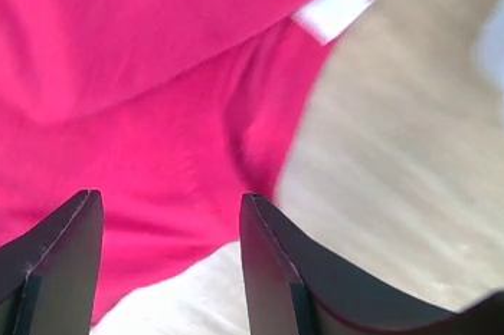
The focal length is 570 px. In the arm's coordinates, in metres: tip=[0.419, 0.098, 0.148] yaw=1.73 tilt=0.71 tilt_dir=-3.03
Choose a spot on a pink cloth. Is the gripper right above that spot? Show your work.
Pink cloth: pixel (55, 22)
Where the gripper would land: (160, 132)
Error right in the picture: about -0.049 m
Error up in the picture: about 0.052 m
Picture right, in the arm's axes = (cos(yaw), sin(yaw)) = (cos(1.73), sin(1.73)) = (-0.159, 0.987)
Picture up, in the arm's axes = (-sin(yaw), cos(yaw)) = (-0.987, -0.159)
Move = error right * picture right + error up * picture up = -0.049 * (-0.159, 0.987) + 0.052 * (-0.987, -0.159) = (-0.044, -0.057) m
Goal = tip + move = (0.419, 0.098) + (-0.044, -0.057) = (0.375, 0.041) m
Length of the move = sqrt((-0.044)^2 + (-0.057)^2) = 0.072 m
Lined up (within 0.02 m)? 0.072 >= 0.02, so no
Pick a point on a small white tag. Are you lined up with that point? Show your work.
Small white tag: pixel (340, 5)
Where the gripper would land: (160, 132)
Error right in the picture: about 0.084 m
Error up in the picture: about 0.061 m
Picture right, in the arm's axes = (cos(yaw), sin(yaw)) = (cos(1.73), sin(1.73)) = (-0.159, 0.987)
Picture up, in the arm's axes = (-sin(yaw), cos(yaw)) = (-0.987, -0.159)
Move = error right * picture right + error up * picture up = 0.084 * (-0.159, 0.987) + 0.061 * (-0.987, -0.159) = (-0.074, 0.073) m
Goal = tip + move = (0.419, 0.098) + (-0.074, 0.073) = (0.345, 0.171) m
Length of the move = sqrt((-0.074)^2 + 0.073^2) = 0.104 m
Lined up (within 0.02 m)? 0.104 >= 0.02, so no
